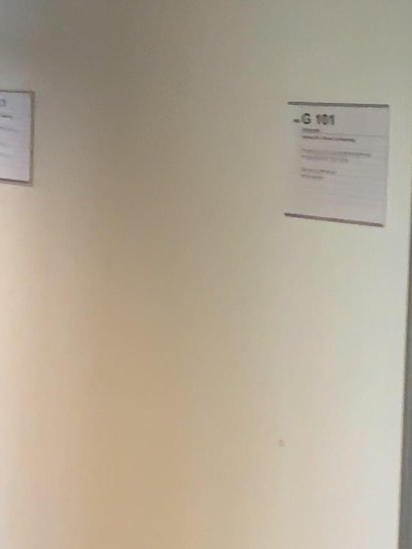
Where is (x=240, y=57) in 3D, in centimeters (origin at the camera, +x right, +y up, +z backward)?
(6, 41, -188)

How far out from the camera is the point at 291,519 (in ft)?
6.37

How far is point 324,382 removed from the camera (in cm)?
186

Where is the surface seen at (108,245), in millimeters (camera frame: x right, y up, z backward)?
(-209, 62, -2168)

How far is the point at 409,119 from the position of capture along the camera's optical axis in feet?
5.51

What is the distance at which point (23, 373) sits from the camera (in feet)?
7.84

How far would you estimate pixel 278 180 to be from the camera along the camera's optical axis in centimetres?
186

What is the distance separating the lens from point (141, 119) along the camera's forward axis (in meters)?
2.06

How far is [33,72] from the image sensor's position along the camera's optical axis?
7.41ft

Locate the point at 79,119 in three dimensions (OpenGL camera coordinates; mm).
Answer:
(-276, 339, -2180)

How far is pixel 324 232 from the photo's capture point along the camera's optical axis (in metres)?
1.81

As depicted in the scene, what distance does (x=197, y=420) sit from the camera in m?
2.06
